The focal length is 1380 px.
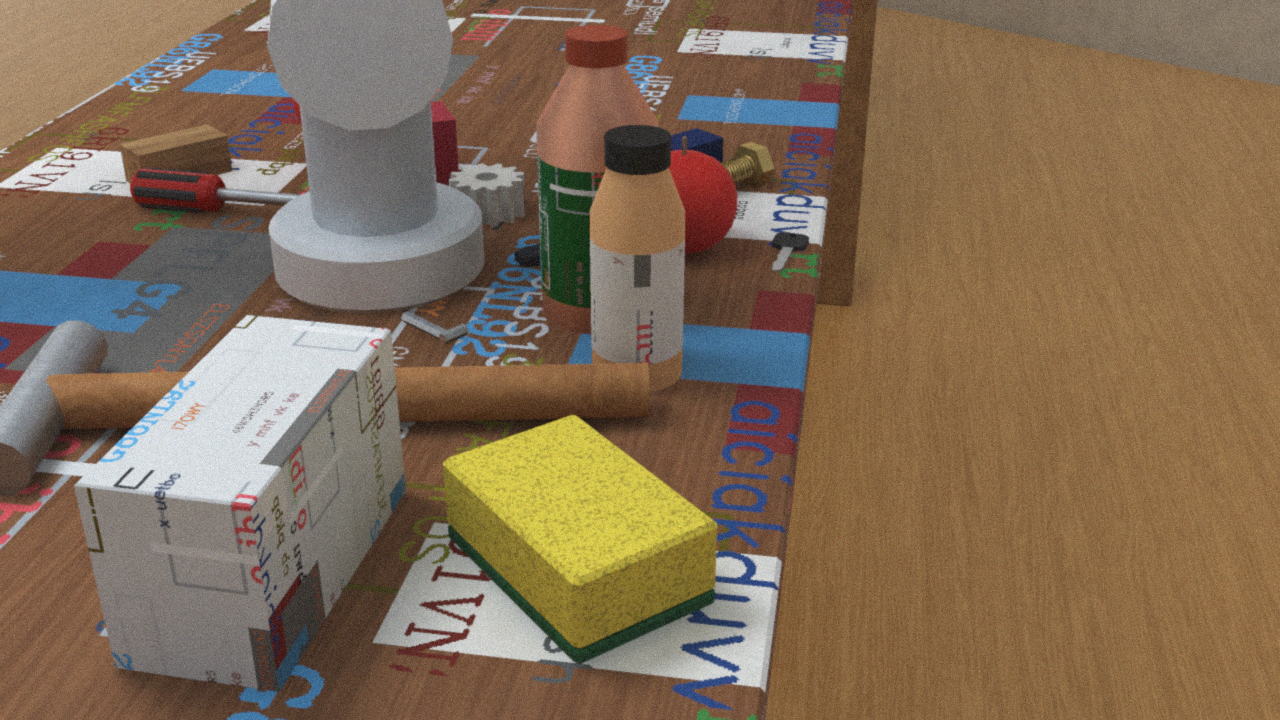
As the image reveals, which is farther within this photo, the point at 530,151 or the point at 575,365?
the point at 530,151

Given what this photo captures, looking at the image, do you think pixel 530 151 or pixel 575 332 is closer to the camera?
pixel 575 332

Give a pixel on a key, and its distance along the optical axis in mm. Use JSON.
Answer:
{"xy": [787, 247], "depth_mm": 800}

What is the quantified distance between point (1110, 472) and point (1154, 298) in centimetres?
64.4

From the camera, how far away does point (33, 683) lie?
475mm

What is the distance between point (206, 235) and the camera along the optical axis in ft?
2.68

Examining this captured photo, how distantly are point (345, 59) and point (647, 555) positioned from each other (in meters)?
0.32

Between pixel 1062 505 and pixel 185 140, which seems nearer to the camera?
pixel 185 140

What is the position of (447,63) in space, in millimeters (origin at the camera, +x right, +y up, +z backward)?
(-95, 146, -680)

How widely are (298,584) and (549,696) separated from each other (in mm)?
95

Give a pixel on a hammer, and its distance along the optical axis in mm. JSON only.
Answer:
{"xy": [421, 396], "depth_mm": 613}

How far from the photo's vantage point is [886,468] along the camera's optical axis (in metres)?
2.04

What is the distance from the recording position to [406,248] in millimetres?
716

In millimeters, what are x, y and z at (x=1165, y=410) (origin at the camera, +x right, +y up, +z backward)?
(832, -80, -2191)

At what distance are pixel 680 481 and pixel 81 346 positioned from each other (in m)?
0.29

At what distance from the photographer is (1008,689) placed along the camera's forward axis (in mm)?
1619

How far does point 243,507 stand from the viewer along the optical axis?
1.428 ft

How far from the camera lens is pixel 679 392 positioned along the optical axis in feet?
2.15

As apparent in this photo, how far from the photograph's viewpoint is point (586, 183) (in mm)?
668
